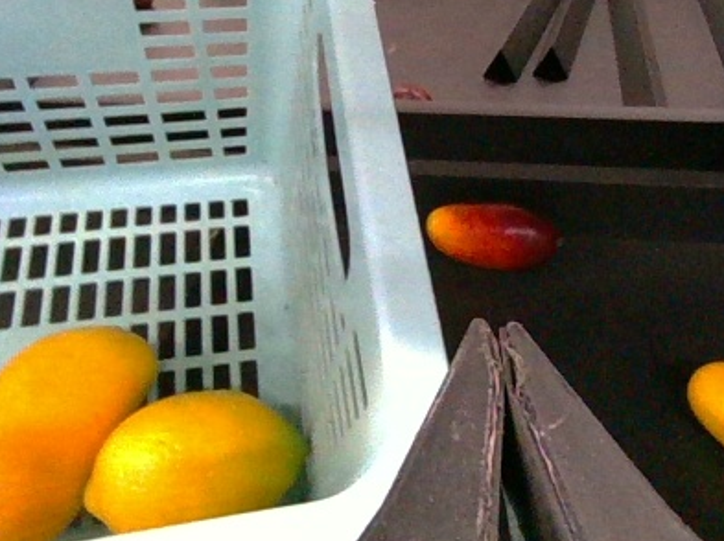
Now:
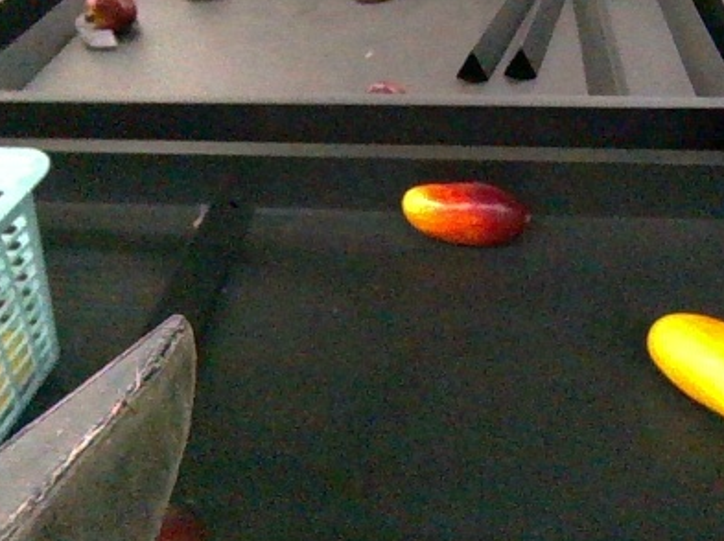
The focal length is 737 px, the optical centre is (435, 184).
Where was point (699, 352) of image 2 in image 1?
out of view
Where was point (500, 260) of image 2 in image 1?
[528, 287]
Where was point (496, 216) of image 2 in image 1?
[525, 241]
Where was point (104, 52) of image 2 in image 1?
hidden
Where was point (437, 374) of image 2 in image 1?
hidden
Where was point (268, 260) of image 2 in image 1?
hidden
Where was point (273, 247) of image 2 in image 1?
hidden
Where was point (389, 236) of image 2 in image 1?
hidden
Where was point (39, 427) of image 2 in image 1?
on the gripper
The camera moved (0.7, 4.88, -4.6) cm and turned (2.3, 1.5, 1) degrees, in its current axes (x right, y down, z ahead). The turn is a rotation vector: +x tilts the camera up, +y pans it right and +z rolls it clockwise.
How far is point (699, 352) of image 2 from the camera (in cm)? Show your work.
In image 1: out of view, so can't triangulate
Depth by eye ≈ 57.4 cm
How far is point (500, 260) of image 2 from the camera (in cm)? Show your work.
In image 1: (528, 287)
Lens distortion: small
Without the rotation = (528, 287) rotated by (-2.3, -1.5, -1) degrees = (511, 316)
Shift in y = 316 - 260 = 56 px
Pixels from centre = 316 - 184 = 132 px
Depth = (focal length · move down - pixels from centre · move ahead) / shift = (737 · 4.88 - 132 · (-4.6)) / 56 = (3596.56 - (-607.2)) / 56 = 4203.76 / 56 = 75.1 cm
